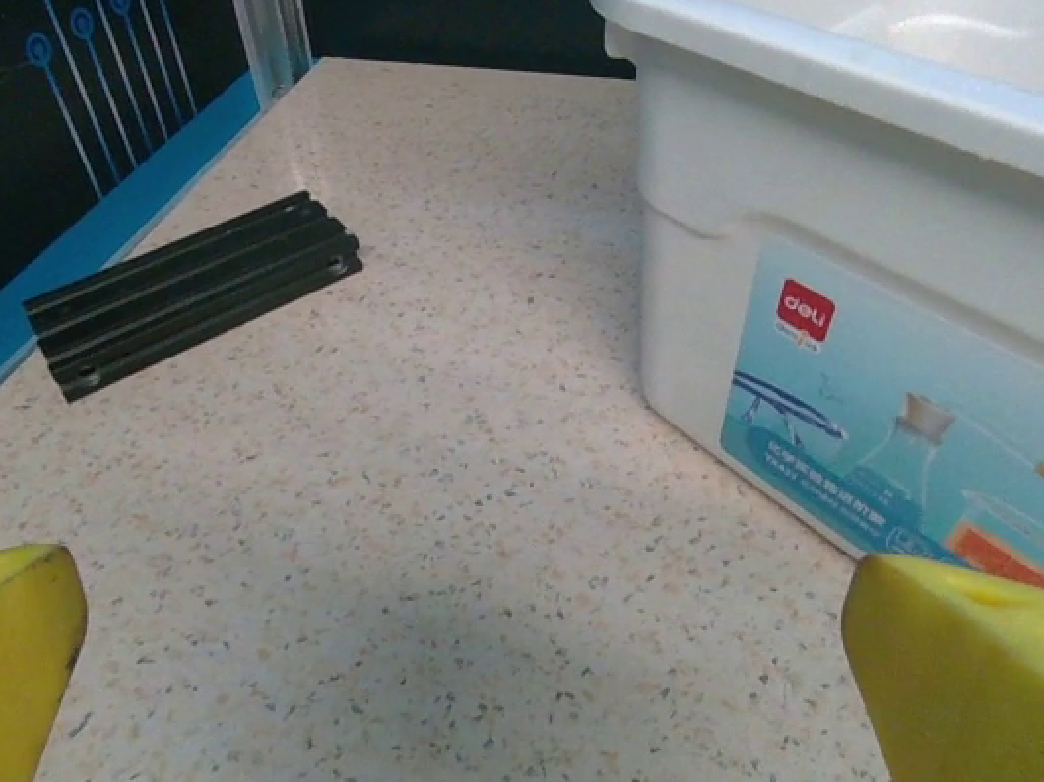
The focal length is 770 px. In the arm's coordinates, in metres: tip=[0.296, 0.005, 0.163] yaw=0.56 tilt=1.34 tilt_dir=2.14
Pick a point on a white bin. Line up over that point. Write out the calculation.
White bin: at (844, 235)
Going straight down, the gripper lands: below the image
Error right in the image: about 0.091 m
Error up in the image: about 0.106 m
Image right, in the arm's axes = (cos(yaw), sin(yaw)) = (cos(0.56), sin(0.56)) = (0.847, 0.531)
Image up, in the arm's axes = (-sin(yaw), cos(yaw)) = (-0.531, 0.847)
Move = error right * image right + error up * image up = 0.091 * (0.847, 0.531) + 0.106 * (-0.531, 0.847) = (0.021, 0.138) m
New position = tip + move = (0.296, 0.005) + (0.021, 0.138) = (0.317, 0.143) m
Distance to move = sqrt(0.021^2 + 0.138^2) = 0.140 m
Already lined up (within 0.02 m)? 0.140 >= 0.02, so no
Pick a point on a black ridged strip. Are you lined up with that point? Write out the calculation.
Black ridged strip: at (194, 294)
Going straight down, the gripper lands: below the image
Error right in the image: about -0.133 m
Error up in the image: about 0.232 m
Image right, in the arm's axes = (cos(yaw), sin(yaw)) = (cos(0.56), sin(0.56)) = (0.847, 0.531)
Image up, in the arm's axes = (-sin(yaw), cos(yaw)) = (-0.531, 0.847)
Move = error right * image right + error up * image up = -0.133 * (0.847, 0.531) + 0.232 * (-0.531, 0.847) = (-0.236, 0.126) m
New position = tip + move = (0.296, 0.005) + (-0.236, 0.126) = (0.060, 0.131) m
Distance to move = sqrt((-0.236)^2 + 0.126^2) = 0.268 m
Lined up (within 0.02 m)? 0.268 >= 0.02, so no
